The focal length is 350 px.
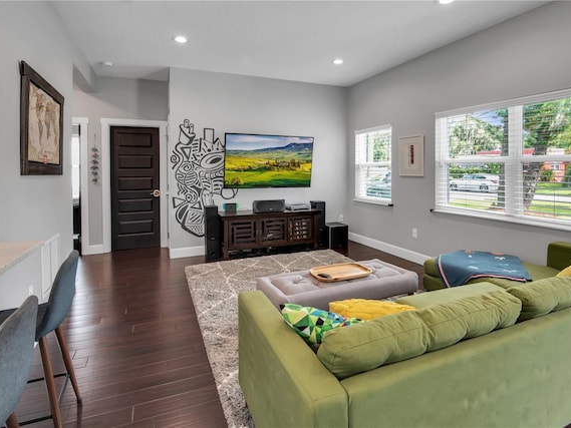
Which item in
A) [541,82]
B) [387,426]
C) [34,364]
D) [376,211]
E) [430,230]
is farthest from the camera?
[376,211]

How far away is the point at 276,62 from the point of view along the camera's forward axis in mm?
4864

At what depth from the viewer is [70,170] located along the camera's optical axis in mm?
3838

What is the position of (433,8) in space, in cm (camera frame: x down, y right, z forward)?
(-195, 140, 326)

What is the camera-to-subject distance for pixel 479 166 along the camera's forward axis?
3943mm

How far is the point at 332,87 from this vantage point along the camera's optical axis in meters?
6.15

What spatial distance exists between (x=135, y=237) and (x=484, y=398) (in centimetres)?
568

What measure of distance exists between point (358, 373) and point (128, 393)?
158 cm

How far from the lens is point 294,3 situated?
10.5 feet

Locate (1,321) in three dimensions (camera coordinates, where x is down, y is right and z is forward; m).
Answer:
(0.50, -1.32, 1.66)

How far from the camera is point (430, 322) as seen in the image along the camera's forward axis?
48.8 inches

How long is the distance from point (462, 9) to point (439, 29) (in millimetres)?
451

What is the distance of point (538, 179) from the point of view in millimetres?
3361

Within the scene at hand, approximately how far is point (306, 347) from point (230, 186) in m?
4.48

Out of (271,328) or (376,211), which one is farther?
(376,211)

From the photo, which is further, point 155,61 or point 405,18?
point 155,61

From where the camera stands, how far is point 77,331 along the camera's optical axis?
284 centimetres

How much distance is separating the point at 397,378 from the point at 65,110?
156 inches

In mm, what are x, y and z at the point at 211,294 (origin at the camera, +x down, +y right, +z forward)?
(821, -757, 3591)

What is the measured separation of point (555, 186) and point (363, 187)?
10.0 ft

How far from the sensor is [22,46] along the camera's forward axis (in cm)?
260

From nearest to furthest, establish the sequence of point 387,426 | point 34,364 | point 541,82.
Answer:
point 387,426, point 34,364, point 541,82

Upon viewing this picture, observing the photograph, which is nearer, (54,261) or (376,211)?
(54,261)
